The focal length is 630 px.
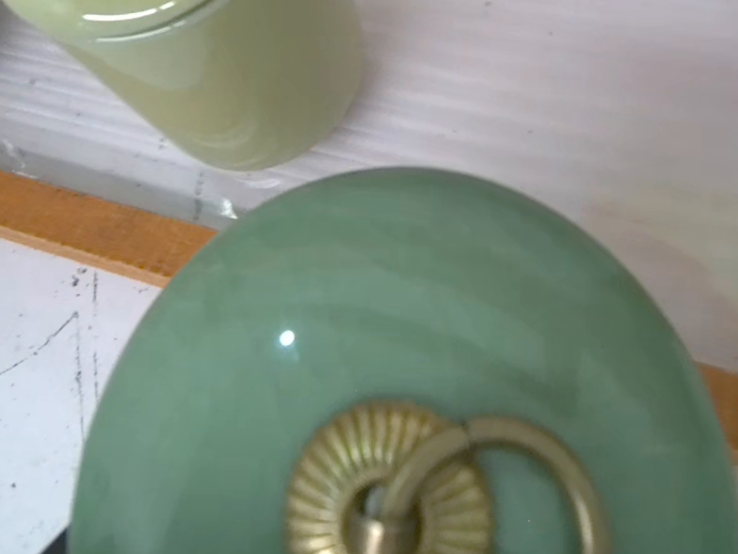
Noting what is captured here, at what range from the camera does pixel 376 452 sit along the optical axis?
0.070m

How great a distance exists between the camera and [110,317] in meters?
0.229

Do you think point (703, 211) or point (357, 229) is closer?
point (357, 229)

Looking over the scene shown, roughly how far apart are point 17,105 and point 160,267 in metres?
0.109

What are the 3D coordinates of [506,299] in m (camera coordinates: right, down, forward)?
(0.017, 0.002, 0.077)

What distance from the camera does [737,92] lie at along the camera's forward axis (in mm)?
197

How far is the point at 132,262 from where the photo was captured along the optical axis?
20.3 centimetres

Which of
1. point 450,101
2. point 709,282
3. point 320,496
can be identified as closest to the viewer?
point 320,496

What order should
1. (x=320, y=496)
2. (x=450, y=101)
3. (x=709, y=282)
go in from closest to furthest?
(x=320, y=496) → (x=709, y=282) → (x=450, y=101)

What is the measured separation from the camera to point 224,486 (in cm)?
7.6

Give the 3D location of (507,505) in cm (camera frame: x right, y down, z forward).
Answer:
(1.4, 2.1, 6.9)

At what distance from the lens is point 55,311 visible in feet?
0.767

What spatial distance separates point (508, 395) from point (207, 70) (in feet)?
0.364

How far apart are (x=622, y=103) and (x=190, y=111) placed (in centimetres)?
13.9

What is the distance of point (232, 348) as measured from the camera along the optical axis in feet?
0.259

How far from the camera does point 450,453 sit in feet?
0.223

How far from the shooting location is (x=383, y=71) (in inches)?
8.76

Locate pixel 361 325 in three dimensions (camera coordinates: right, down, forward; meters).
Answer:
(-0.001, 0.005, 0.076)

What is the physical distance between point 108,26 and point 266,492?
0.332 ft

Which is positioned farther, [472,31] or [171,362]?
[472,31]

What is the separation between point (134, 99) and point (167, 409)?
0.112m

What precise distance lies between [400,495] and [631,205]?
15.8cm
